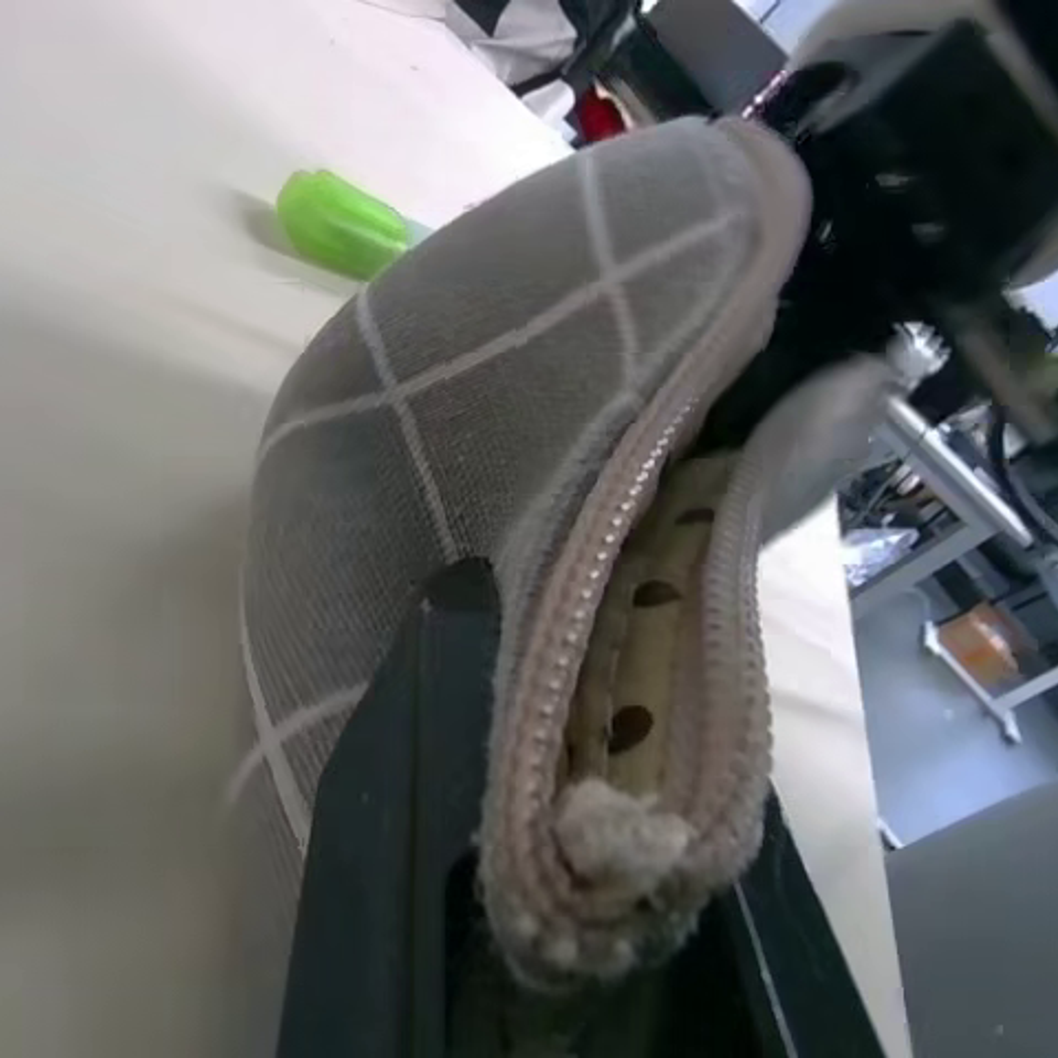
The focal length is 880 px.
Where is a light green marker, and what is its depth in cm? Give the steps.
Position in the image: (342, 217)
Opposite edges: (320, 264), (364, 190)
Size in the image = √((364 − 320)² + (264 − 190)²) = 86 px
Real size ≈ 2.7 cm
Distance = focal length × real size ÷ size in the image = 880 × 2.7 ÷ 86 = 27.6 cm
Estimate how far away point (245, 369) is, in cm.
20.6
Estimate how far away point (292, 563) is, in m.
0.113
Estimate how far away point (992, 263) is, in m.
0.141
